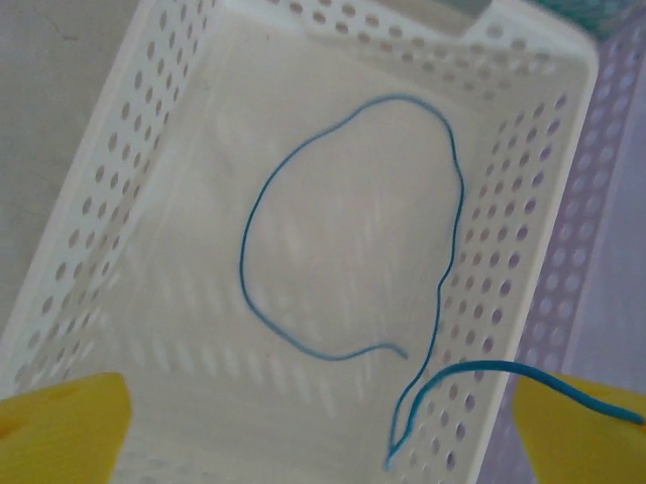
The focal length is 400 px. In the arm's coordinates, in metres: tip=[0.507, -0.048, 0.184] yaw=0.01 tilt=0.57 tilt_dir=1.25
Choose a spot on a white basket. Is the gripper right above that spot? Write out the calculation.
White basket: pixel (218, 86)
Spot straight below the gripper: (268, 320)
Gap right in the image ≈ -0.032 m
Gap up in the image ≈ 0.143 m
Image right, in the arm's axes = (cos(yaw), sin(yaw)) = (cos(0.01), sin(0.01)) = (1.000, 0.010)
Image up, in the arm's axes = (-sin(yaw), cos(yaw)) = (-0.010, 1.000)
Move = gap right × image right + gap up × image up = -0.032 × (1.000, 0.010) + 0.143 × (-0.010, 1.000) = (-0.033, 0.143) m
Target = tip + move = (0.507, -0.048) + (-0.033, 0.143) = (0.474, 0.095) m
Length of the move = √((-0.033)² + 0.143²) = 0.147 m
Lined up (within 0.02 m)? 0.147 ≥ 0.02, so no
